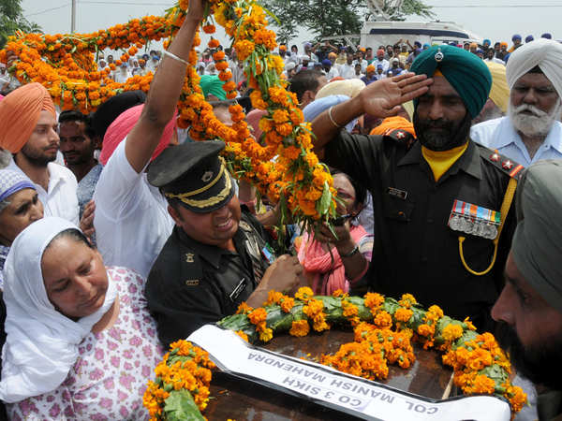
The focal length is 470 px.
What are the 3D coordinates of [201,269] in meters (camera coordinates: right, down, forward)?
(-0.38, 0.29, 2.27)

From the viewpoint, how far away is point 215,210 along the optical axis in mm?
2305

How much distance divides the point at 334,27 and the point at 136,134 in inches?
1548

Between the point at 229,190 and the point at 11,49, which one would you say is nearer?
the point at 229,190

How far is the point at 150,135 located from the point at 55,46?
100 inches

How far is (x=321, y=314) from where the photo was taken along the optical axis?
2053 millimetres

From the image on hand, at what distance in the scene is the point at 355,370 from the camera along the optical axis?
1.72m

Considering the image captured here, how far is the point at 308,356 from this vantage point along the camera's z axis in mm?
1868

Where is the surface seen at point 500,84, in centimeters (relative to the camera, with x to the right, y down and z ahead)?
(247, -142, 528)

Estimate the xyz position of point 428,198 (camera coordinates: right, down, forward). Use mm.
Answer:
(796, -63, 2535)

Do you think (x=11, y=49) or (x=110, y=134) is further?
(x=11, y=49)

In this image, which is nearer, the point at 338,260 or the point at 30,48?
the point at 338,260

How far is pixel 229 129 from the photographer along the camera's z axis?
3047 mm

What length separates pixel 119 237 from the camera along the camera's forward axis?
2.60m

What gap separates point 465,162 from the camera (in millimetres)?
2500

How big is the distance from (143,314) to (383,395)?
1.31 meters

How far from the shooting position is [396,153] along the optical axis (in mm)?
2705

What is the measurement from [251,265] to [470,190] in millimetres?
1221

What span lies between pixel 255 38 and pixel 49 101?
2.57 m

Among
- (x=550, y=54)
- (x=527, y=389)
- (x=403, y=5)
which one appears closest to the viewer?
(x=527, y=389)

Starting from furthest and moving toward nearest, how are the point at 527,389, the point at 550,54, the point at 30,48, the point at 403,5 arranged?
the point at 403,5
the point at 30,48
the point at 550,54
the point at 527,389

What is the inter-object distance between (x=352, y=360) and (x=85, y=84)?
3565 millimetres

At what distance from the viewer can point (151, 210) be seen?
2713 mm
